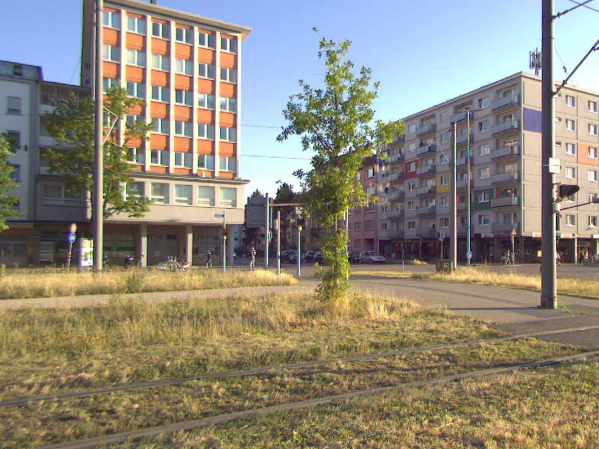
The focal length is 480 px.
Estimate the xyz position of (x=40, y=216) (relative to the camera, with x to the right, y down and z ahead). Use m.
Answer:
(-23.78, -0.63, 48.05)

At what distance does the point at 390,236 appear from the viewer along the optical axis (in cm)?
7636

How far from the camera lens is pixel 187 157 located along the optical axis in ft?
157

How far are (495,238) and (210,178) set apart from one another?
3349 centimetres

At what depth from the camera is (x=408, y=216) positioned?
2816 inches

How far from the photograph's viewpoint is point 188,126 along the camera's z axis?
47.5 m

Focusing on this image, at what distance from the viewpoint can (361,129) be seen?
10054 mm

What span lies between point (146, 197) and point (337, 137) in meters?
31.2

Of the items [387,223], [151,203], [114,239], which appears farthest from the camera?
[387,223]

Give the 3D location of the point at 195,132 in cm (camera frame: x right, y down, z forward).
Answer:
(-972, -836, 4771)

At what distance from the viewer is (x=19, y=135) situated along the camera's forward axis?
4780 cm

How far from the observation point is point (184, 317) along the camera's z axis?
989 centimetres

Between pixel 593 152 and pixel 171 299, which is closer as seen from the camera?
pixel 171 299

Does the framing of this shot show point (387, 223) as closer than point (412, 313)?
No

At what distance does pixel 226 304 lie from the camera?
443 inches

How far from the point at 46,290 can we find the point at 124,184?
31.1 metres

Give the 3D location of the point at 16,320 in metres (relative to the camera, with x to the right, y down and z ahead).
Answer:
(-5.52, 1.84, 10.20)

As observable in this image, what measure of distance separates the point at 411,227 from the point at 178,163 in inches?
1464

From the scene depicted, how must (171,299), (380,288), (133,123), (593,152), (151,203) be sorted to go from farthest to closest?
(593,152), (151,203), (133,123), (380,288), (171,299)

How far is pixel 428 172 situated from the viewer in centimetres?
6782

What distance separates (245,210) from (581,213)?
4212 cm

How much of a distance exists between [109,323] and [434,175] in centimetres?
6146

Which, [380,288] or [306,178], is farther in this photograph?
[380,288]
